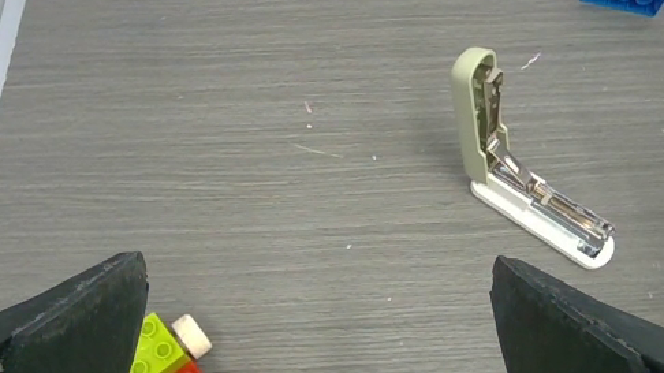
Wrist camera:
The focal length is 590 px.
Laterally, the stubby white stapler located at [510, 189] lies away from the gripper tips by 5 in right.
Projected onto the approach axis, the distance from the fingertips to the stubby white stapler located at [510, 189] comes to 7 in.
